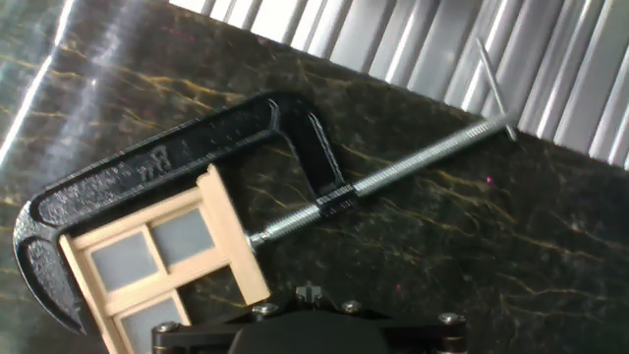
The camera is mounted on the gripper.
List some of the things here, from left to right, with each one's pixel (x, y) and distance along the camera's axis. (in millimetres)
black metal c-clamp: [130, 180]; 395 mm
wooden frame: [232, 249]; 398 mm
corrugated metal sheet: [562, 65]; 445 mm

